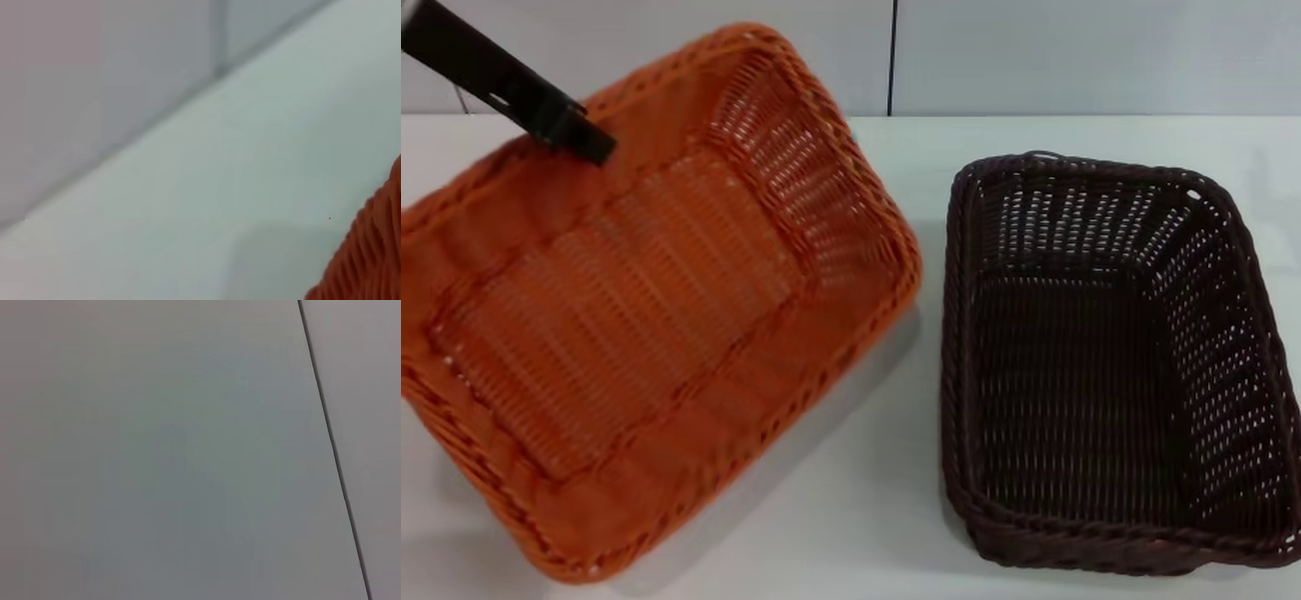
Question: What's the distance from my viewpoint to the point at 319,261?
Answer: approximately 484 mm

Question: Estimate how far from the lens the point at 114,65 is.
Answer: approximately 482 mm

Question: Could you work out the distance between the point at 319,261 and the point at 114,65?
Answer: approximately 188 mm

Question: Say the depth of the point at 154,226.
Answer: approximately 508 mm

